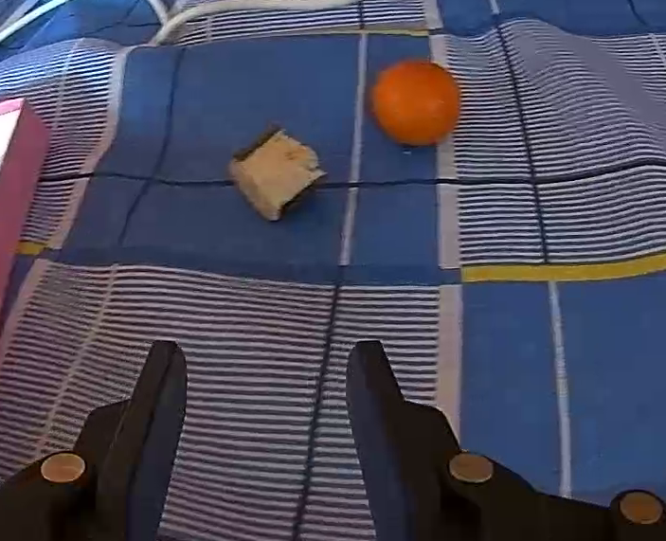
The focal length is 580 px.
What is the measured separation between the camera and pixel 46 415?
0.633ft

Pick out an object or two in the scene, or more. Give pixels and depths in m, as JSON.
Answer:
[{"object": "beige chunk", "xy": [275, 171], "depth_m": 0.226}]

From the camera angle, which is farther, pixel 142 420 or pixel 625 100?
pixel 625 100

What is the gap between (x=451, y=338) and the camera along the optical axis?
0.652 ft

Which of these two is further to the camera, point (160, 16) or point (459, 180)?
point (160, 16)

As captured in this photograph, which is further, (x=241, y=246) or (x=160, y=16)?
(x=160, y=16)

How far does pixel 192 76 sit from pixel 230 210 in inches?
3.54

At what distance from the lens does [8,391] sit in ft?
0.657

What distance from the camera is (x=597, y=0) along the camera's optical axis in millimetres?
297

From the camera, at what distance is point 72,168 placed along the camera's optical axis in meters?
0.275

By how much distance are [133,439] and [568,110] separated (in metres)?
0.240

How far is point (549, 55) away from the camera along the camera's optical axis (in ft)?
0.887

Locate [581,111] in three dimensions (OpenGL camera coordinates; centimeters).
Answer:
(11.9, 7.1, -25.0)

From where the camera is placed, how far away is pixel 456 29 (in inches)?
11.68

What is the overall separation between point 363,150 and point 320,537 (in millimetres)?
165

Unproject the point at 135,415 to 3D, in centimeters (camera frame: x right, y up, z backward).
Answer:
(-3.3, -2.5, -9.3)

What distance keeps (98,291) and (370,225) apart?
4.55 inches

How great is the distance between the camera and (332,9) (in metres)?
0.316
